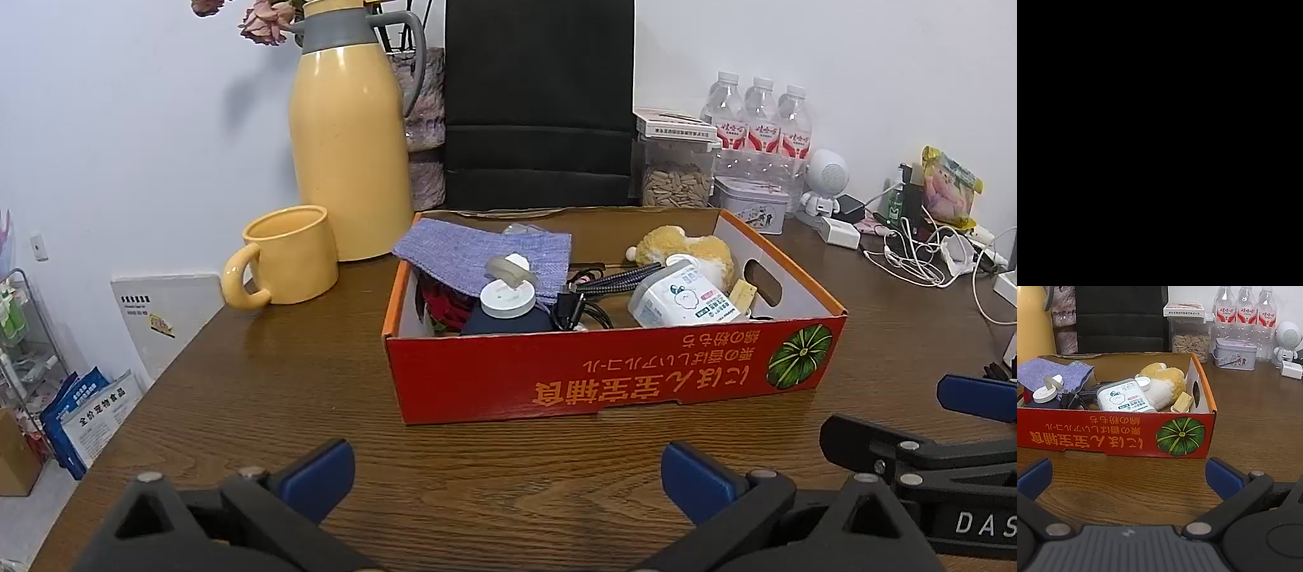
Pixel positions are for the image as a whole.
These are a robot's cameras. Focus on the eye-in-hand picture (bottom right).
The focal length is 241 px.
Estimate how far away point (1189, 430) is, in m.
0.272
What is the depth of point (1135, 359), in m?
0.465
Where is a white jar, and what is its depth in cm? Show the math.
Location: (1124, 396)
Endpoints: (1096, 395), (1145, 395)
Size in pixels = 1145 − 1096 = 49 px
True size ≈ 6.6 cm
Distance from the camera = focal length × true size ÷ size in pixels = 241 × 6.6 ÷ 49 = 32.5 cm
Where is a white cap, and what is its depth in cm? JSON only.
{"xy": [1045, 395], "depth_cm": 35.9}
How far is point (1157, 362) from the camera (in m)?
0.461
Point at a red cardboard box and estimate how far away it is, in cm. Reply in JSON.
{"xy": [1098, 439], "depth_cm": 29.4}
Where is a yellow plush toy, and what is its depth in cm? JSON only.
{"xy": [1162, 382], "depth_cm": 38.4}
